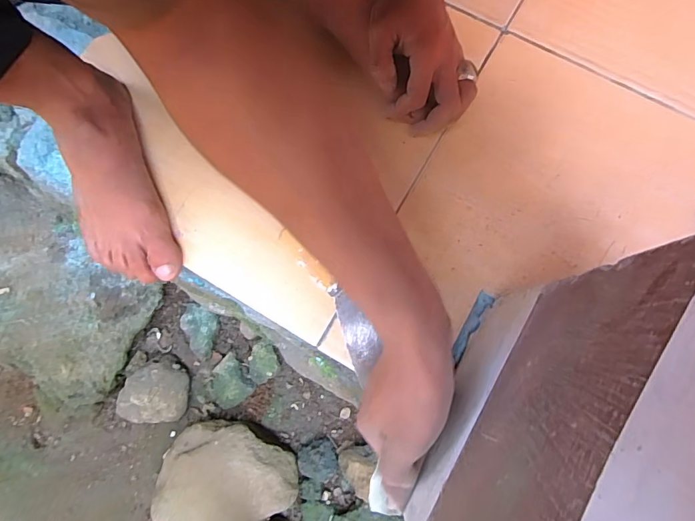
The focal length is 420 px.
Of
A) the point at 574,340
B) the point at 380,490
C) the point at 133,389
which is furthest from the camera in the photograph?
the point at 133,389

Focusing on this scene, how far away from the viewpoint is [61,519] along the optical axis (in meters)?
0.804

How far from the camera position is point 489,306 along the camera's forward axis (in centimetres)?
38.8

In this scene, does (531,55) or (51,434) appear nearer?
(531,55)

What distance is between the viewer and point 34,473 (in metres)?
0.832

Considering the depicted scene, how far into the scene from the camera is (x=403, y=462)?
277mm

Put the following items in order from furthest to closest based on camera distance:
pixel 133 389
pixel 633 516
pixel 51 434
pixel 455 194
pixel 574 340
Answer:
pixel 51 434 → pixel 133 389 → pixel 455 194 → pixel 574 340 → pixel 633 516

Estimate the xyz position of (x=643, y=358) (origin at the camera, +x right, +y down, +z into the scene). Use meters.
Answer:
(0.102, 0.034, 0.144)

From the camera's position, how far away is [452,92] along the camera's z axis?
399mm

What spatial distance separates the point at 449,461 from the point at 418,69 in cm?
33.2

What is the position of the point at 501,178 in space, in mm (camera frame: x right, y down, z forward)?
(159, -85, 430)

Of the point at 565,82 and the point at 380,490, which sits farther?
the point at 565,82

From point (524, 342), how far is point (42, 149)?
20.37 inches

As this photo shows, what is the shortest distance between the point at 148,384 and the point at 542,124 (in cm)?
75.6

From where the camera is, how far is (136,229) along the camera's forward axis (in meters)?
0.393

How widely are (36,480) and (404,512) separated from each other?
87.3cm

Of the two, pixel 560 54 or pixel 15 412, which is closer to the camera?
pixel 560 54

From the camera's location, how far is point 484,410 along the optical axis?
0.266m

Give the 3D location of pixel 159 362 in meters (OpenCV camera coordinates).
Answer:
(-0.355, 0.193, 0.792)

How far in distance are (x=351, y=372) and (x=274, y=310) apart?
0.097 m

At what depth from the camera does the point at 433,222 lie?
0.419m

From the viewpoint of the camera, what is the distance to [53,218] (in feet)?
2.684

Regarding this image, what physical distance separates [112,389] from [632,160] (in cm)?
90.7
